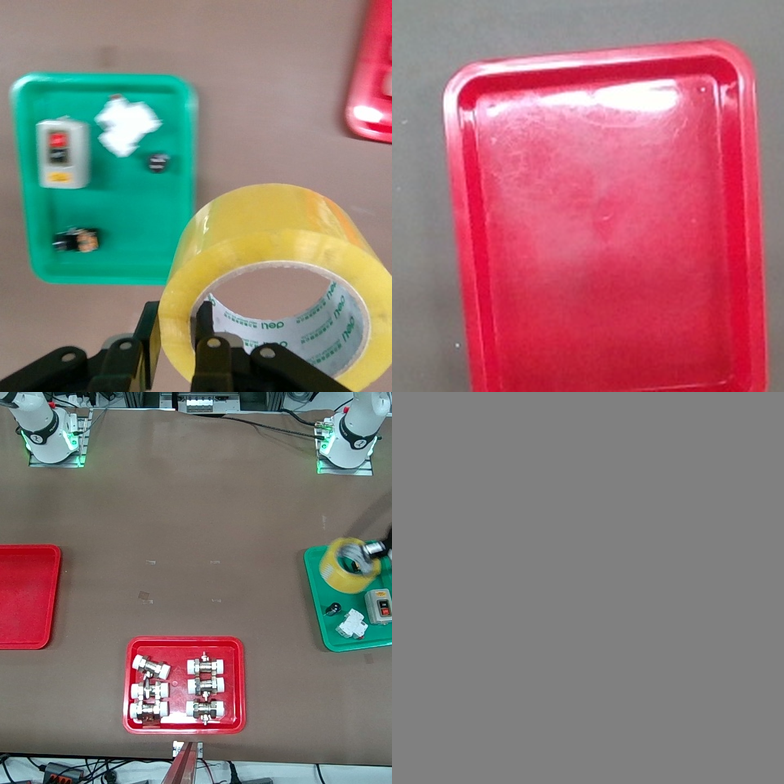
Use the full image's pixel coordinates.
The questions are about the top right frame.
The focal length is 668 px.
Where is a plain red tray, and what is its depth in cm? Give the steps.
Position in the image: (609, 236)
Opposite edges: (457, 254), (763, 225)
Apparent size = √((763 - 457)² + (254 - 225)²) = 307 px
Real size ≈ 26.6 cm
Depth = focal length × real size / apparent size = 668 × 26.6 / 307 = 57.9 cm
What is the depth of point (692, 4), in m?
0.58
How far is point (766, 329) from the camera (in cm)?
61.2
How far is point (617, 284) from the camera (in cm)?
61.1
